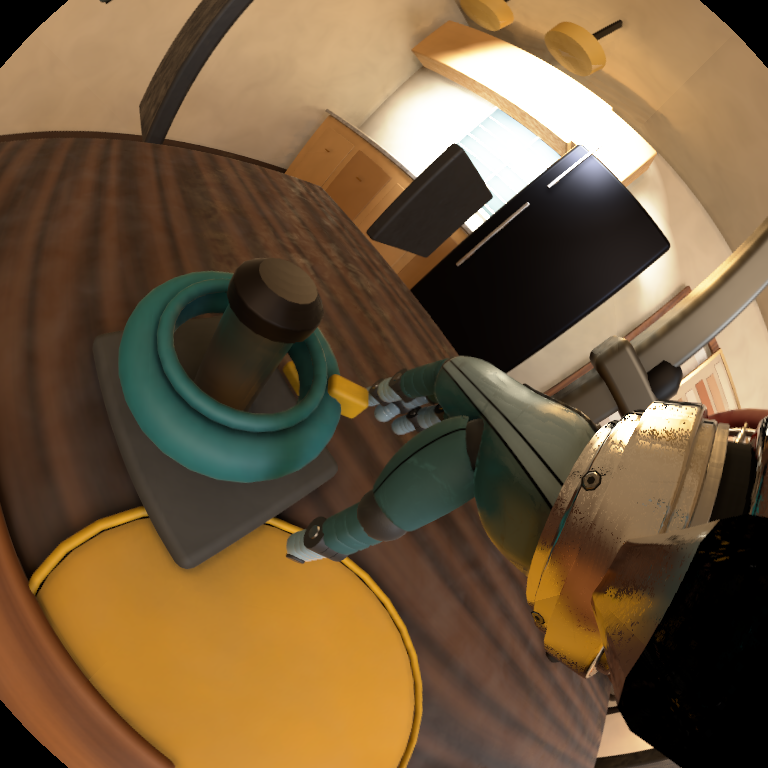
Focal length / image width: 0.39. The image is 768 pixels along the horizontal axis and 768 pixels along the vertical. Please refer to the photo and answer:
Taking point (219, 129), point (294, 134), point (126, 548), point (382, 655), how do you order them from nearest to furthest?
point (126, 548) < point (382, 655) < point (219, 129) < point (294, 134)

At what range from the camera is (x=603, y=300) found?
1.31 meters

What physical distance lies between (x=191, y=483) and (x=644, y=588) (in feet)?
0.60

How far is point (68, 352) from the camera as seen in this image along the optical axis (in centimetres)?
12.0

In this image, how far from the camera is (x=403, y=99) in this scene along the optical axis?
7.139ft

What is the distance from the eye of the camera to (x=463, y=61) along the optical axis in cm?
145.3

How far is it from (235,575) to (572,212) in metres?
1.93

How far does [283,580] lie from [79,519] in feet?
0.42

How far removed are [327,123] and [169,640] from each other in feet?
10.74

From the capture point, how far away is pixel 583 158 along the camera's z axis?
1.09 meters

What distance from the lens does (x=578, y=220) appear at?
4.108 ft

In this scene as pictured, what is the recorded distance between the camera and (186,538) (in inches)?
4.67

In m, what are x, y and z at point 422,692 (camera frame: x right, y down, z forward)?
(0.031, 0.250, 0.149)

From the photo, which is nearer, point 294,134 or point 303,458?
point 303,458

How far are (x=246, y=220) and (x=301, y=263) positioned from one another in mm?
106

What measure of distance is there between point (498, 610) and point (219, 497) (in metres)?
0.32

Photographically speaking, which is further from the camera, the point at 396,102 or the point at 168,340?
the point at 396,102

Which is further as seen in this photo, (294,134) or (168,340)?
(294,134)

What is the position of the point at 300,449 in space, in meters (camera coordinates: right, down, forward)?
(-0.038, 0.030, 0.130)

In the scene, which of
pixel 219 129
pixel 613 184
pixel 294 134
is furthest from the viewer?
pixel 294 134

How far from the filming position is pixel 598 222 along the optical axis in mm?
1192

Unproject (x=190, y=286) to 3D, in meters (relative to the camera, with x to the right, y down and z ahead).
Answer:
(-0.098, -0.049, 0.124)

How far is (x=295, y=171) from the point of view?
7.682 ft
